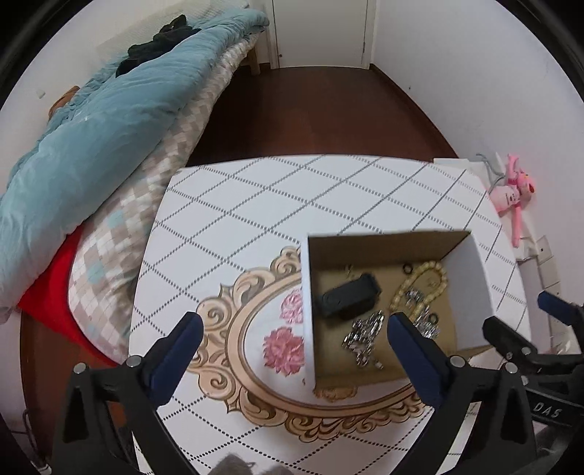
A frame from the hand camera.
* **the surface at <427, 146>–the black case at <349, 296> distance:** 125 cm.
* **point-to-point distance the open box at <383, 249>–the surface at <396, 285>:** 5 cm.
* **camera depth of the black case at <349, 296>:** 17 cm.
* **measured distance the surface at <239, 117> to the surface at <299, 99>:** 41 cm.
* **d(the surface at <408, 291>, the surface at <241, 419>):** 22 cm.
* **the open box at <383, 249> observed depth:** 20 cm.
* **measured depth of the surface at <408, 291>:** 22 cm.
